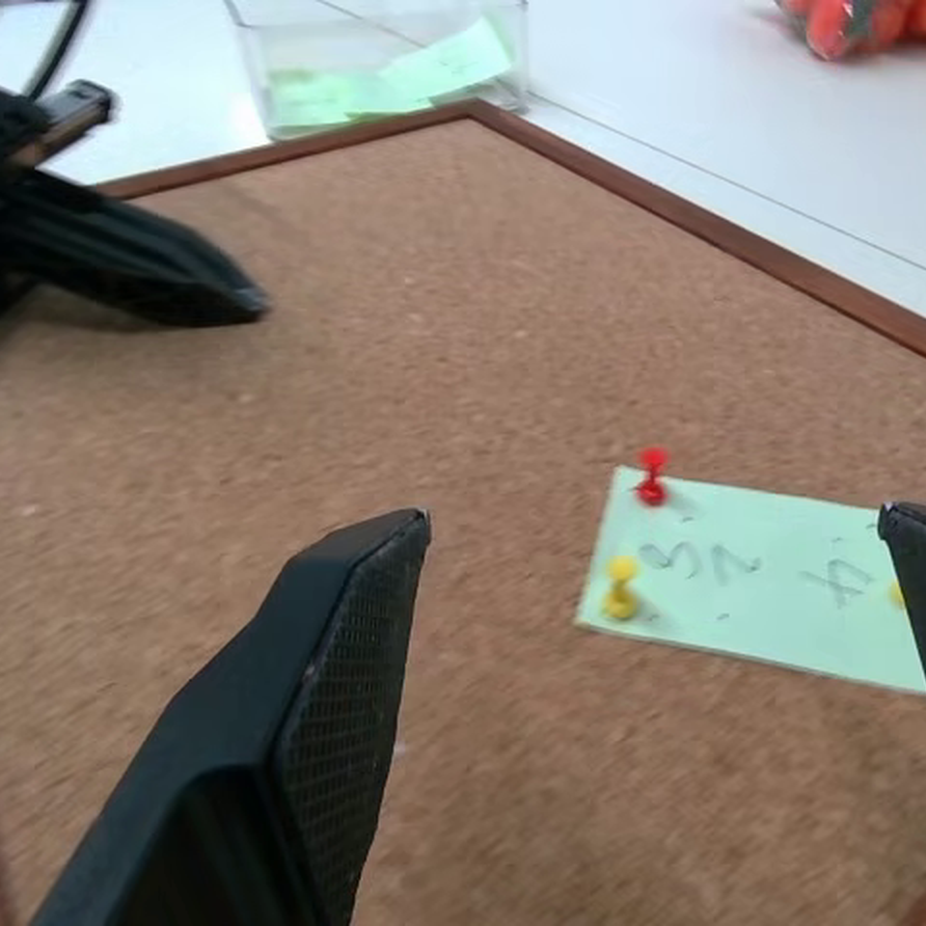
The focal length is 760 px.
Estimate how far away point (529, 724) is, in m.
0.143
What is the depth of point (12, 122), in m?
0.225
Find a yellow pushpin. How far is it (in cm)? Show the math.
Pixel: (622, 568)
Opposite edges: (621, 556), (621, 620)
Apparent span = 620 - 556 = 64 px
True span ≈ 1.4 cm
Distance = focal length × true span / apparent span = 760 × 1.4 / 64 = 16.6 cm
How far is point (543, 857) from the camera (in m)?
0.126
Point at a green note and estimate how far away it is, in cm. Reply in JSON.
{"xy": [751, 573], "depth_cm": 17.2}
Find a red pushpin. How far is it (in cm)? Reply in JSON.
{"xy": [653, 492], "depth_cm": 18.7}
